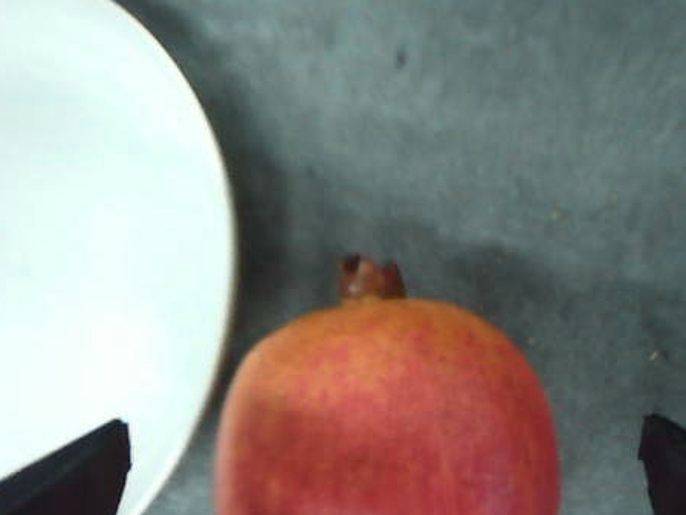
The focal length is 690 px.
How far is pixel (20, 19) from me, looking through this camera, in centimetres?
23.3 centimetres

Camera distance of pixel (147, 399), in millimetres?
213 millimetres

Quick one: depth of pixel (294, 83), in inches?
8.6 inches

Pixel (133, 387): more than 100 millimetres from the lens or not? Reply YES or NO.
YES

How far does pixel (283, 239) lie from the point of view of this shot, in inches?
8.4 inches

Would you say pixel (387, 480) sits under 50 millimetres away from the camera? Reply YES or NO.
NO

